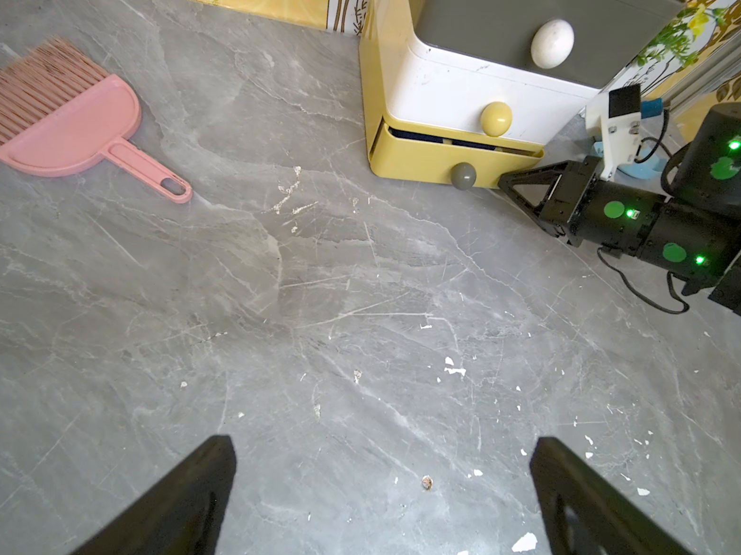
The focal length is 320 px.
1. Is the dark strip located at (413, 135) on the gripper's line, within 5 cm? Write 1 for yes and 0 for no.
0
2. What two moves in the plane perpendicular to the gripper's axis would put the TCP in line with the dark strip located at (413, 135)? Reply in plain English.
To center the dark strip located at (413, 135) on the tool axis, the gripper moves 3.8 cm to the right and 5.9 cm up.
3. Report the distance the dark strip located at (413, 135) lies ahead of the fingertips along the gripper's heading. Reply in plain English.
Depth-wise, along the approach, the dark strip located at (413, 135) lies in front of the fingers by 30.6 cm.
